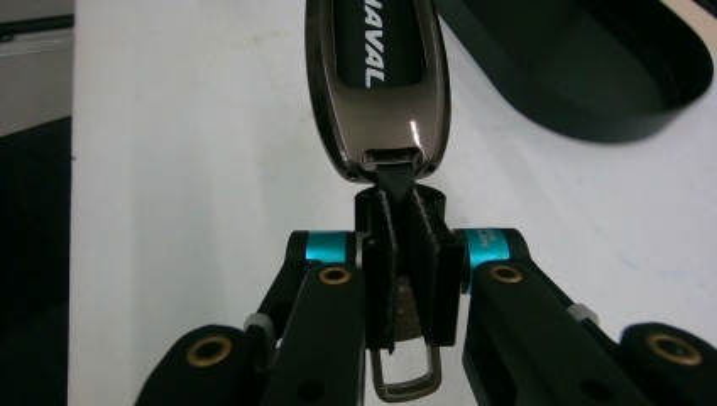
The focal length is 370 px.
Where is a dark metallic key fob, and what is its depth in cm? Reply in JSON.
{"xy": [377, 68], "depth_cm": 9.4}
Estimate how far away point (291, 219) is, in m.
0.222
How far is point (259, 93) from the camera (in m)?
0.272
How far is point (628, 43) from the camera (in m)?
0.313
